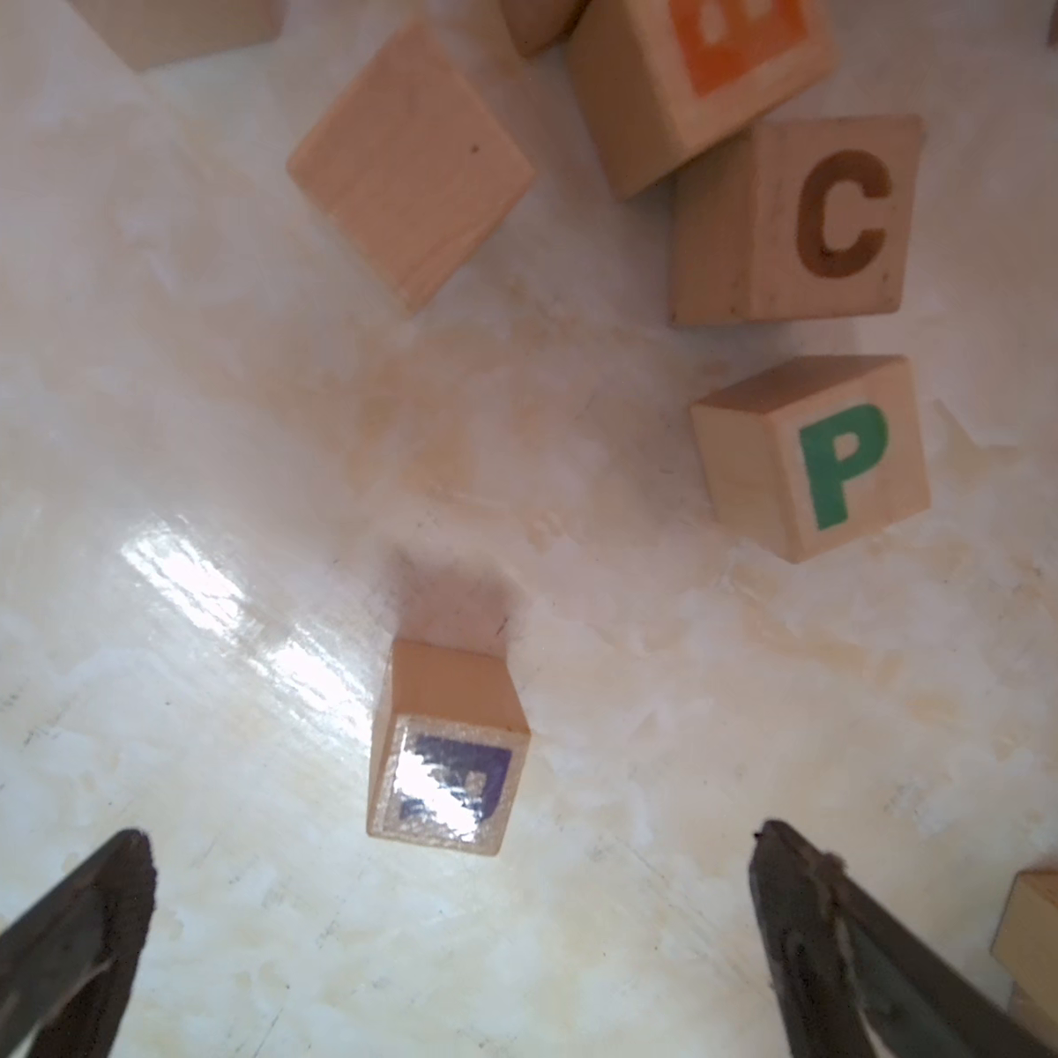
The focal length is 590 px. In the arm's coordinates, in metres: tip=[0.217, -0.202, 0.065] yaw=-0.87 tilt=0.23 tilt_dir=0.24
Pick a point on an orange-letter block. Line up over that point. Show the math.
Orange-letter block: pixel (679, 68)
Going straight down, the gripper lands at: (428, 751)
Offset right in the image ≈ 0.041 m
Offset up in the image ≈ 0.113 m
Image right, in the arm's axes = (cos(yaw), sin(yaw)) = (cos(-0.87), sin(-0.87)) = (0.645, -0.764)
Image up, in the arm's axes = (-sin(yaw), cos(yaw)) = (0.764, 0.645)
Move = offset right × image right + offset up × image up = 0.041 × (0.645, -0.764) + 0.113 × (0.764, 0.645) = (0.113, 0.042) m
Goal = tip + move = (0.217, -0.202) + (0.113, 0.042) = (0.330, -0.160) m
Length of the move = √(0.113² + 0.042²) = 0.121 m
Lined up before the move (within 0.02 m)? 0.121 ≥ 0.02, so no
